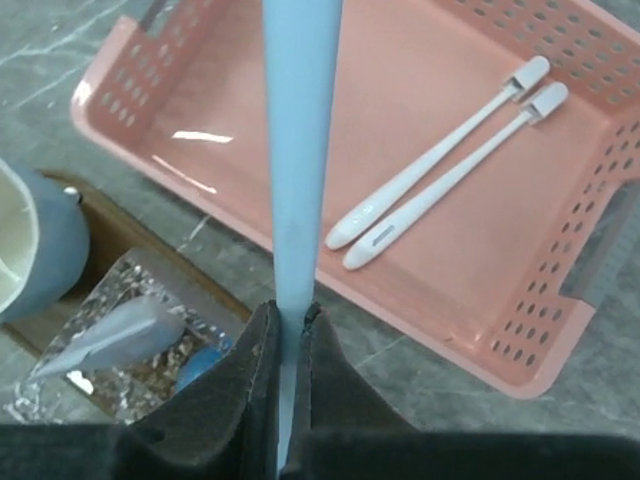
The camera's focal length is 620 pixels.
Say whether pixel (311,380) sits closer to the lens than pixel (324,103) does. (yes/no)
=> yes
Say whether pixel (633,377) sits closer to the lens than pixel (291,237) does. (yes/no)
=> no
what depth is pixel (421,20) at
Reply in plain English.
=> The distance from the camera to pixel (421,20) is 16.5 inches.
Can you estimate how far pixel (600,128) is from pixel (259,129)? Reply in plain English.
=> The actual distance between pixel (259,129) and pixel (600,128) is close to 9.2 inches.
How far away does pixel (259,129) sit from the point where this was shot? Reply in plain English.
=> Pixel (259,129) sits 16.1 inches from the camera.
Based on this photo, what's the distance between pixel (311,380) and pixel (324,103)? Reply in plain English.
=> In the real scene, pixel (311,380) and pixel (324,103) are separated by 2.0 inches, point to point.
please estimate depth for pixel (600,128)
Reply in plain English.
=> The scene depth at pixel (600,128) is 16.7 inches.
